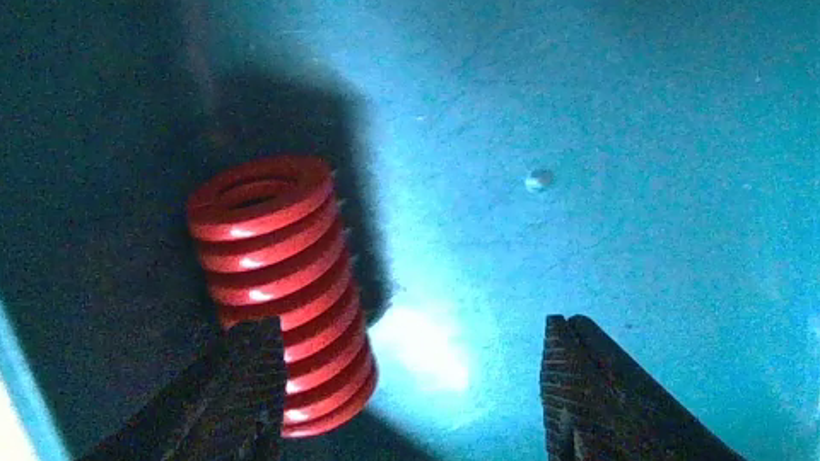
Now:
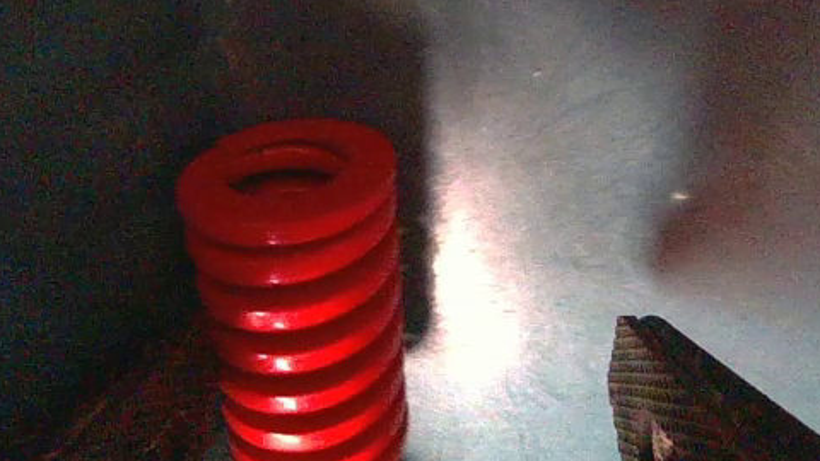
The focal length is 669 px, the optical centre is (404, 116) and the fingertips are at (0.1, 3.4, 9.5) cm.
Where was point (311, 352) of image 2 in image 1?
[289, 314]
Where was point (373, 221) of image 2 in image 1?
[320, 213]
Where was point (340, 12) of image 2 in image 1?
[280, 94]
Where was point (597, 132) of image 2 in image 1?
[468, 149]
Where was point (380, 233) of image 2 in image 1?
[327, 222]
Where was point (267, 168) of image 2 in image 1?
[242, 195]
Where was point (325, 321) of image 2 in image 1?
[297, 290]
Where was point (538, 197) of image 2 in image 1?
[441, 198]
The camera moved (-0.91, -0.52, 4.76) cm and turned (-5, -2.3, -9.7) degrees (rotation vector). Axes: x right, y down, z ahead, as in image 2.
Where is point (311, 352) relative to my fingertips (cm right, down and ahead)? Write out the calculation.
Same point in image 1: (289, 314)
Lens distortion: small
Corrected for the turn = (289, 314) rotated by (5, 2.3, 9.7) degrees = (292, 232)
Disparity in y = 232 − 352 = -120 px
Pixels from centre = 232 − 116 = 116 px
Depth = (focal length × move down − pixels from centre × move ahead) / disparity = (669 × (-0.52) − 116 × 4.76) / (-120) = (-347.88 − 552.16) / (-120) = -900.04 / (-120) = 7.5 cm
Right of the camera = (x − centre x) × depth / focal length = (311 − 404) × 7.5 / 669 = -1.0 cm
Down from the camera = (y − centre y) × depth / focal length = (352 − 116) × 7.5 / 669 = 2.6 cm
From the fingertips = (right, down, depth) − fingertips = (-1.0, 2.6, 7.5) − (0.1, 3.4, 9.5) = (-1.1, -0.8, -2.0) cm
Is that point where the fingertips would close? maybe
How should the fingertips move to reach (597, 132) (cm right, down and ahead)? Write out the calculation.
Same point in image 1: (468, 149)
Lens distortion: small
Corrected for the turn = (468, 149) rotated by (5, 2.3, 9.7) degrees = (493, 103)
Disparity in x = 493 − 597 = -104 px
Pixels from centre = 493 − 404 = 89 px
Depth = (focal length × move right − pixels from centre × move ahead) / disparity = (669 × (-0.91) − 89 × 4.76) / (-104) = (-608.79 − 423.64) / (-104) = -1032.43 / (-104) = 9.9 cm
Right of the camera = (x − centre x) × depth / focal length = (597 − 404) × 9.9 / 669 = 2.9 cm
Down from the camera = (y − centre y) × depth / focal length = (132 − 116) × 9.9 / 669 = 0.2 cm
From the fingertips = (right, down, depth) − fingertips = (2.9, 0.2, 9.9) − (0.1, 3.4, 9.5) = (2.8, -3.2, 0.4) cm
Is that point where the fingertips would close? no
